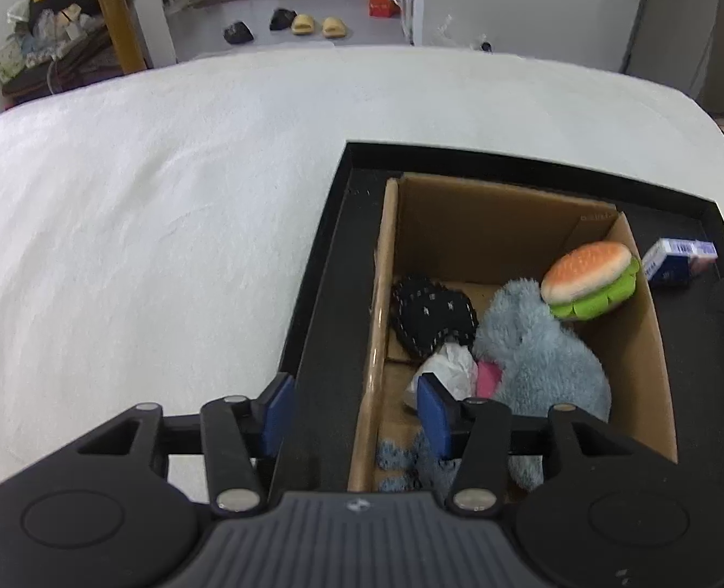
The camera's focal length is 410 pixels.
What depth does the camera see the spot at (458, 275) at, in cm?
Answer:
26.1 centimeters
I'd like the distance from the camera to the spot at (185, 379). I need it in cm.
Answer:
24.7 centimeters
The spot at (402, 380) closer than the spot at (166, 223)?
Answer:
yes
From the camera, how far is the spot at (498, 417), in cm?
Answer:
9.2 centimeters
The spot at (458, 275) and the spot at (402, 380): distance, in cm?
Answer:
8.0 centimeters
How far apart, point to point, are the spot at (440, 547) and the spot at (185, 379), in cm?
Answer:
23.7 centimeters
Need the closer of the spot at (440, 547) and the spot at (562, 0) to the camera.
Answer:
the spot at (440, 547)
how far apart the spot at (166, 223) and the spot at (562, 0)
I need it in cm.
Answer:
146.0 centimeters
